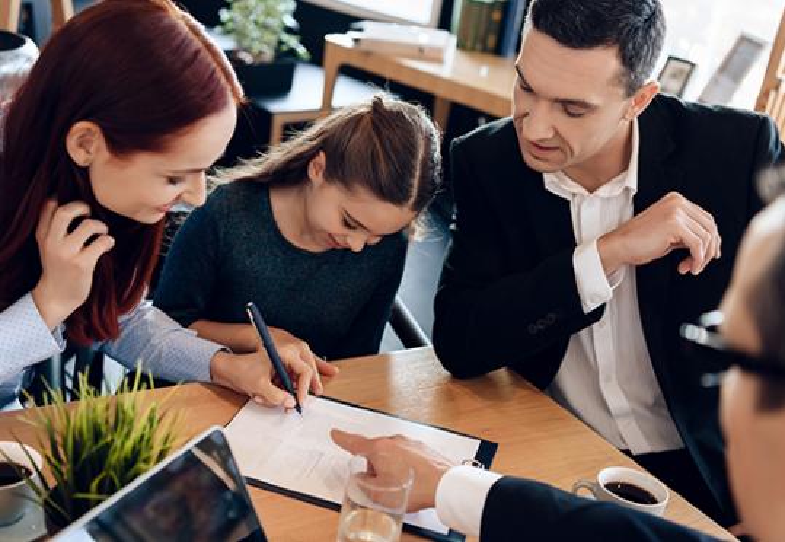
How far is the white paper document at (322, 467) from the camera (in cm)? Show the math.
Edge pixels: (239, 468), (464, 537)
Real size ≈ 32.0 cm
Size in the image = √((464 − 239)² + (537 − 468)²) = 235 px
Focal length ≈ 960 px
Distance from the camera = focal length × real size / size in the image = 960 × 32.0 / 235 = 130.7 cm
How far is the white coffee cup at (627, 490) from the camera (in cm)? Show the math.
Edge pixels: (574, 484), (666, 508)
Real size ≈ 12.2 cm
Size in the image = √((666 − 574)² + (508 − 484)²) = 95 px
Distance from the camera = focal length × real size / size in the image = 960 × 12.2 / 95 = 123.3 cm
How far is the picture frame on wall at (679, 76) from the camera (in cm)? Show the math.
Edge pixels: (683, 59), (666, 94)
Real size ≈ 12.2 cm
Size in the image = √((683 − 666)² + (94 − 59)²) = 39 px
Distance from the camera = focal length × real size / size in the image = 960 × 12.2 / 39 = 300.3 cm
